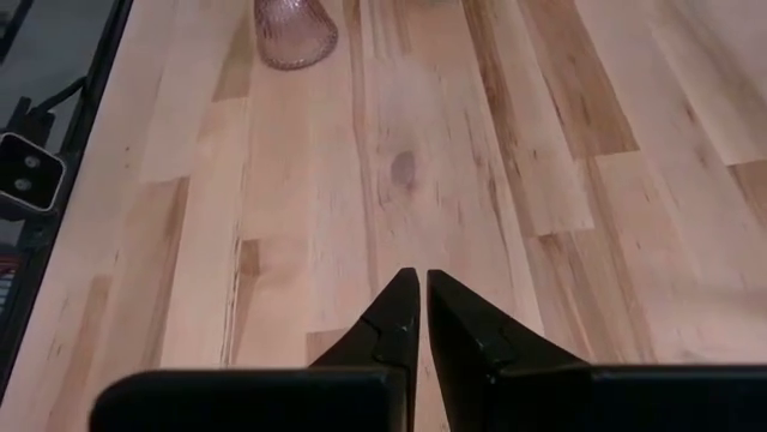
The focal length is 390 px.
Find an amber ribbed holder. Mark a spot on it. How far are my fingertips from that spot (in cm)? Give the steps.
Where the fingertips would meet: pixel (430, 285), depth ~ 10.9 cm
Amber ribbed holder: pixel (296, 30), depth ~ 30.4 cm
Forward = object depth - fingertip depth = 30.4 - 10.9 = 19.5 cm
Right of the fingertips ~ -8.6 cm
Down from the fingertips ~ -16.6 cm
Straight-line distance = sqrt(forward**2 + right**2 + down**2) = sqrt(19.5**2 + (-8.6)**2 + (-16.6)**2) = 27.0 cm
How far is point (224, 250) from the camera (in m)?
0.255
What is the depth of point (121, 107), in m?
0.325
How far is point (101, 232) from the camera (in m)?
0.272
